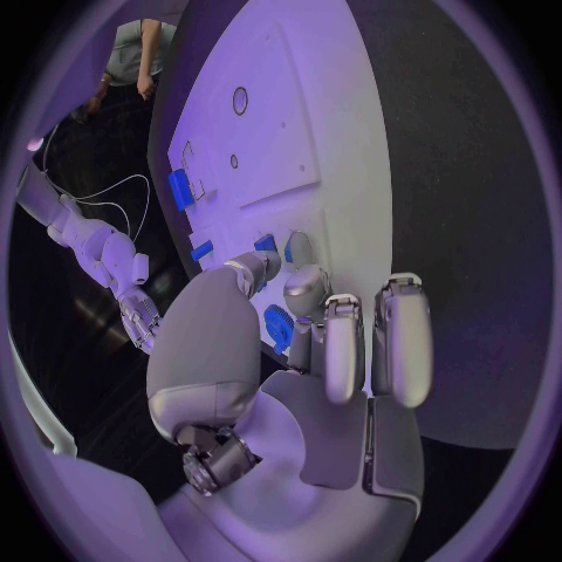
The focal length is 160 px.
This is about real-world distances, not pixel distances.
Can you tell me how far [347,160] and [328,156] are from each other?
0.046 feet

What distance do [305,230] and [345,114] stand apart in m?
0.079

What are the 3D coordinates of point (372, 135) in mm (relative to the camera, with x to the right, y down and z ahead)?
(55, -72, 73)

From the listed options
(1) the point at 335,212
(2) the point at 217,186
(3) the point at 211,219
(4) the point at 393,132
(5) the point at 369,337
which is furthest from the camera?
(3) the point at 211,219

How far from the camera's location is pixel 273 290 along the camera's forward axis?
0.217 meters

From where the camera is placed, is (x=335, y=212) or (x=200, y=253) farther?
(x=200, y=253)

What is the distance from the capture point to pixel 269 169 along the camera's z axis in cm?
12.5

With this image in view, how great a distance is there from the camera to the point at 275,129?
10.4 cm

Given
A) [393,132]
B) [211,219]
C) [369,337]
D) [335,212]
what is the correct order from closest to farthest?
1. [393,132]
2. [335,212]
3. [369,337]
4. [211,219]

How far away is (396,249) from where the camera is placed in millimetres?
96

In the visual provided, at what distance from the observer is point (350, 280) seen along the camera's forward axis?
133 mm

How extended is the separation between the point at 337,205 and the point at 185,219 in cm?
39.3

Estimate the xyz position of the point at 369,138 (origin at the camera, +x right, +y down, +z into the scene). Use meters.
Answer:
(0.054, -0.072, 0.075)

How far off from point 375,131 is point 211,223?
25.7cm

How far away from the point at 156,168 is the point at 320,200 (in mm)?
602

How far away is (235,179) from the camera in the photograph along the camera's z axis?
15.7 centimetres

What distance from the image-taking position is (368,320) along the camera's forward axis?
13.8 centimetres

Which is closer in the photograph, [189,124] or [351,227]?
[351,227]

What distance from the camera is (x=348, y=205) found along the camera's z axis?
105mm

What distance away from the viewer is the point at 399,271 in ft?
0.329

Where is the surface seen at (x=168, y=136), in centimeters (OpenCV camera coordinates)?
(-25.9, -26.5, 24.6)

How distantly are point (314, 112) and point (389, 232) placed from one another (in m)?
0.085

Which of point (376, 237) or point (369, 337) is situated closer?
point (376, 237)
